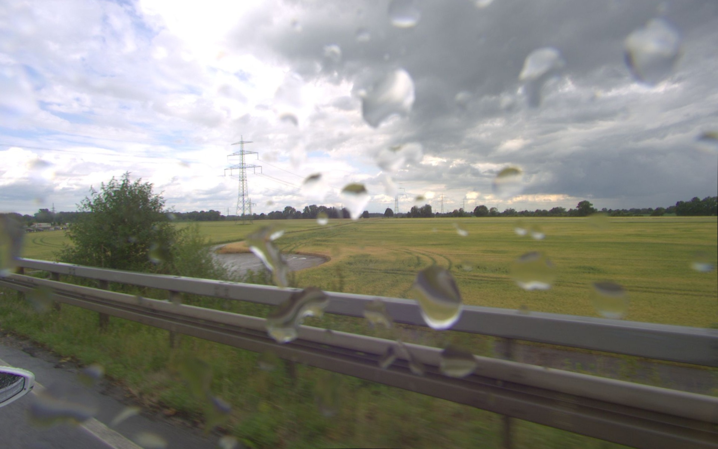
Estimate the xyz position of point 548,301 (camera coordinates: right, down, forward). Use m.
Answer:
(11.48, 4.08, 22.26)

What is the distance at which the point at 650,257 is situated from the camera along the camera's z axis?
42.7 meters

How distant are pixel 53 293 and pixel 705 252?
64.5 metres

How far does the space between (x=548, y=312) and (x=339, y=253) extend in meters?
38.0

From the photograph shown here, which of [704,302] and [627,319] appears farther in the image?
[704,302]

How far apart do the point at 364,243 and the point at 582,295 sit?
5094 centimetres

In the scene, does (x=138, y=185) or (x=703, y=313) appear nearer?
(x=138, y=185)

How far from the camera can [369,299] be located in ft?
78.3

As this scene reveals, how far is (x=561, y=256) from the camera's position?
4610cm

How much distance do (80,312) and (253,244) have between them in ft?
210

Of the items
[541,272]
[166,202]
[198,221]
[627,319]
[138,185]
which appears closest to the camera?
[198,221]

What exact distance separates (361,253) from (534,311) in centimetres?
3473

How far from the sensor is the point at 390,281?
29.5m

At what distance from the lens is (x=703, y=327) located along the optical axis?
1698 cm

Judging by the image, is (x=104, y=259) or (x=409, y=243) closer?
(x=104, y=259)

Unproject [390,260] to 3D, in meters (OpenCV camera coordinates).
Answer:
(3.72, 3.35, 43.39)

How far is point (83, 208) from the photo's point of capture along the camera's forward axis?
992cm

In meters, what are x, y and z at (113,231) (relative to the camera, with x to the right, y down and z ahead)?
(-6.27, -0.01, 9.37)

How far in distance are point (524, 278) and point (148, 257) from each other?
94.0ft

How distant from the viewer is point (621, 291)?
2523 centimetres

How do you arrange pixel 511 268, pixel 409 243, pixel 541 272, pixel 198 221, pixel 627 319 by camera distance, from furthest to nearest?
1. pixel 409 243
2. pixel 511 268
3. pixel 541 272
4. pixel 627 319
5. pixel 198 221

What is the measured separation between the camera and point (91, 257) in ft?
31.7

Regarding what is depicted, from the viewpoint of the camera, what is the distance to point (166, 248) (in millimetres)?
9977
